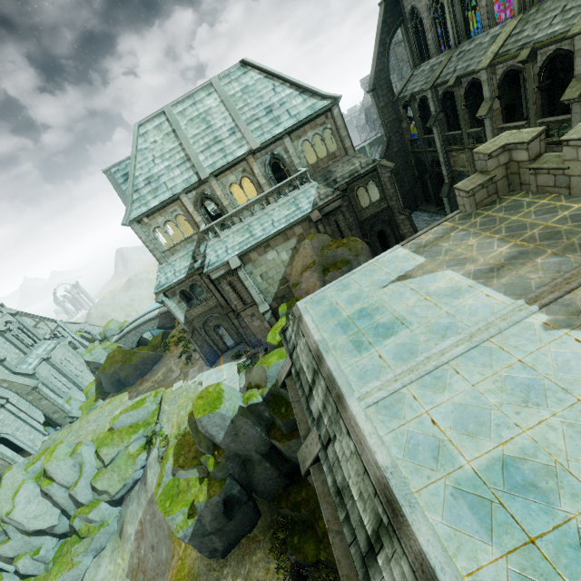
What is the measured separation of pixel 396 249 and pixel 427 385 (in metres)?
6.05

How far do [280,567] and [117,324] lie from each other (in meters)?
48.3

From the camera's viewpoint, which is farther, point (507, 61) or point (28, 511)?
point (28, 511)

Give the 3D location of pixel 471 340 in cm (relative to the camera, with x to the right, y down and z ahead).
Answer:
(384, 107, 616)

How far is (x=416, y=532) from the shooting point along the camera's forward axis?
4.13 m

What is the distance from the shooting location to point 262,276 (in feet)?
75.7

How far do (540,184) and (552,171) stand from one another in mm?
612

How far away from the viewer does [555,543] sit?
11.4ft

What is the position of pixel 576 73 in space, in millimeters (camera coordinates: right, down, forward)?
(15049, -11413, 15312)

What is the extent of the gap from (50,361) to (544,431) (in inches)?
1924

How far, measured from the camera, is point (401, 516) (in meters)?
4.42

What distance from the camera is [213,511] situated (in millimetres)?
14969

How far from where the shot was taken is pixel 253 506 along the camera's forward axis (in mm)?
16797

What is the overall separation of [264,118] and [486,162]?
17816 millimetres

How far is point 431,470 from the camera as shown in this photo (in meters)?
4.67

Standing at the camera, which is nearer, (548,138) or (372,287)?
(372,287)

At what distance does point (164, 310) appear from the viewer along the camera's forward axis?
47.2 meters

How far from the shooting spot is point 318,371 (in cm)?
821

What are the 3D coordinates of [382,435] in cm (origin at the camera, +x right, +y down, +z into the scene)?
(174, 274, 550)

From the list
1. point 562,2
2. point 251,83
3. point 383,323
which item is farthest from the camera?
point 251,83

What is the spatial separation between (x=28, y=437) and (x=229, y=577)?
2862 cm

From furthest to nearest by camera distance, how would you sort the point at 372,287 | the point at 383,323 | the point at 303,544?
the point at 303,544, the point at 372,287, the point at 383,323

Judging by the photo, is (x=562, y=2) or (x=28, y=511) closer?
(x=562, y=2)
